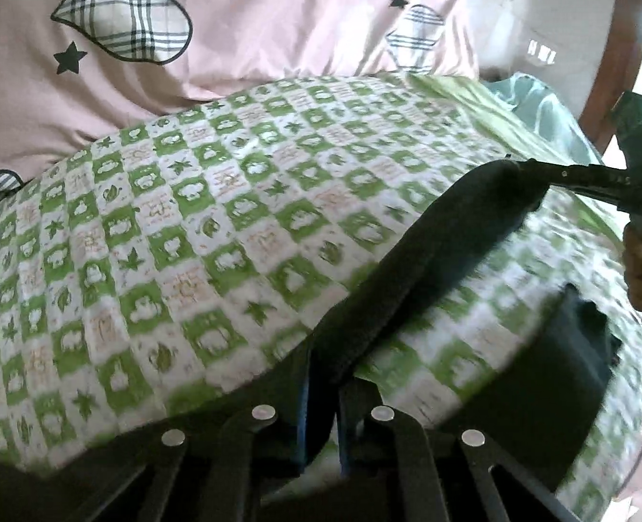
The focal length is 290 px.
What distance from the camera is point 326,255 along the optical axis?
0.252m

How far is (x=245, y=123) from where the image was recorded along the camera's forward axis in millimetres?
356

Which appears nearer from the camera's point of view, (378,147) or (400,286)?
(400,286)

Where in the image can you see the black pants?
(444, 246)

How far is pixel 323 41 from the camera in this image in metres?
0.412

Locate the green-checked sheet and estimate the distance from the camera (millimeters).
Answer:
(176,246), 244 millimeters

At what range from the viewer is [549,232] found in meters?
0.300

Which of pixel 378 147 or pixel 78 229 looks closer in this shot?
pixel 78 229

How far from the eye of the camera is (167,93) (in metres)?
0.310

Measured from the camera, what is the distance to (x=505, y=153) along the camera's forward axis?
40.7cm

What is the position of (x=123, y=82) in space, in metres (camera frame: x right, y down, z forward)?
(-0.249, -0.232, 0.260)

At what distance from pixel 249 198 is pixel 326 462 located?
0.248 metres

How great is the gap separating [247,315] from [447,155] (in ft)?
1.104

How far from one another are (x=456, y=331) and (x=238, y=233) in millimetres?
207

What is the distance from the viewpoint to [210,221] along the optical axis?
0.880ft

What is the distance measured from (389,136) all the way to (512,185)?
19.6 cm

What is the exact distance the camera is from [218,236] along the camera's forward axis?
26.0 centimetres

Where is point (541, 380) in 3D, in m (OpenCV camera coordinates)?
(0.170, 0.088, 0.165)

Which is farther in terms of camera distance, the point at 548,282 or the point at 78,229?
the point at 548,282
